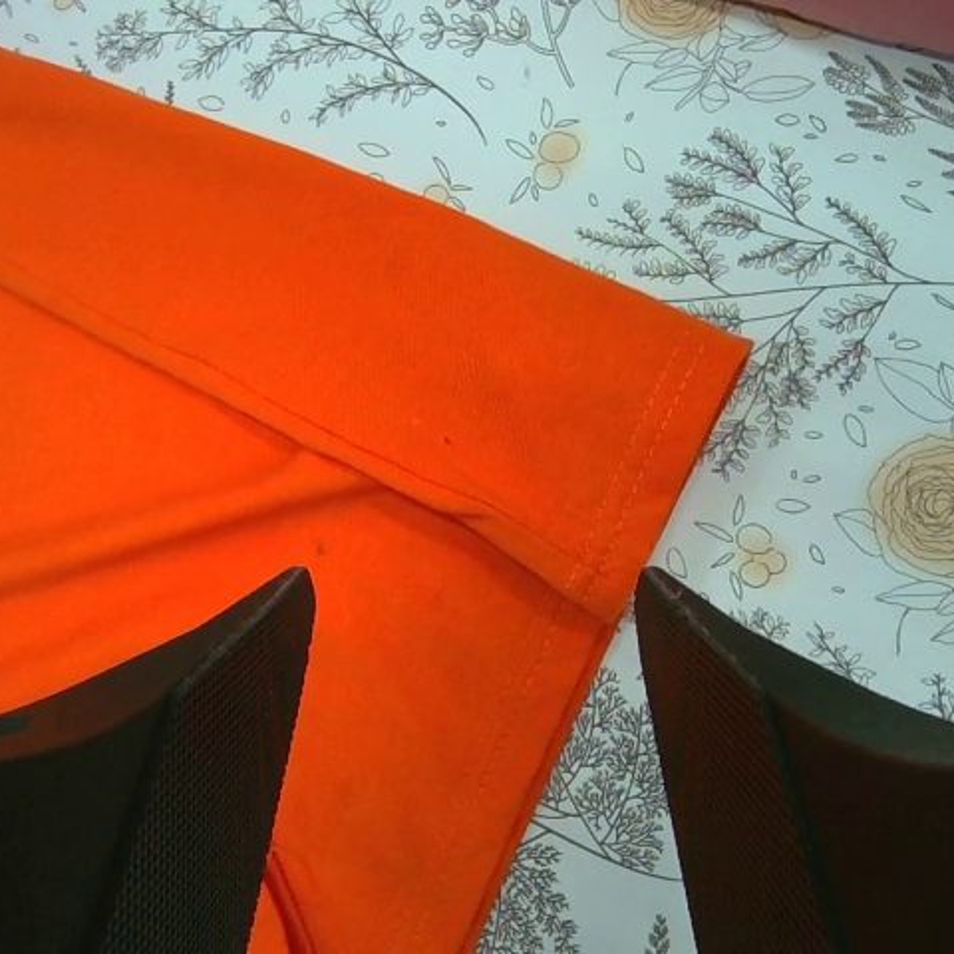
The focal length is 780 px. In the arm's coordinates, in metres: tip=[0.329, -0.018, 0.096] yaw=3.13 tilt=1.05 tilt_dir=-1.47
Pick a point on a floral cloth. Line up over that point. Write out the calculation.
Floral cloth: at (891, 217)
Going straight down, the gripper lands at: (529, 596)
Gap right in the picture ~ 0.107 m
Gap up in the picture ~ 0.109 m
Picture right, in the arm's axes = (cos(yaw), sin(yaw)) = (cos(3.13), sin(3.13)) = (-1.000, 0.012)
Picture up, in the arm's axes = (-sin(yaw), cos(yaw)) = (-0.012, -1.000)
Move = gap right * picture right + gap up * picture up = 0.107 * (-1.000, 0.012) + 0.109 * (-0.012, -1.000) = (-0.108, -0.108) m
New position = tip + move = (0.329, -0.018) + (-0.108, -0.108) = (0.221, -0.126) m
Length of the move = sqrt((-0.108)**2 + (-0.108)**2) = 0.153 m
Lined up already (within 0.02 m)? 0.153 >= 0.02, so no
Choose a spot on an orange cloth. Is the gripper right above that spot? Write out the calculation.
Orange cloth: at (167, 358)
Going straight down, the gripper lands at: (529, 596)
Gap right in the picture ~ -0.122 m
Gap up in the picture ~ 0.080 m
Picture right, in the arm's axes = (cos(yaw), sin(yaw)) = (cos(3.13), sin(3.13)) = (-1.000, 0.012)
Picture up, in the arm's axes = (-sin(yaw), cos(yaw)) = (-0.012, -1.000)
Move = gap right * picture right + gap up * picture up = -0.122 * (-1.000, 0.012) + 0.080 * (-0.012, -1.000) = (0.121, -0.081) m
New position = tip + move = (0.329, -0.018) + (0.121, -0.081) = (0.450, -0.099) m
Length of the move = sqrt(0.121**2 + (-0.081)**2) = 0.146 m
Lined up (within 0.02 m)? 0.146 >= 0.02, so no
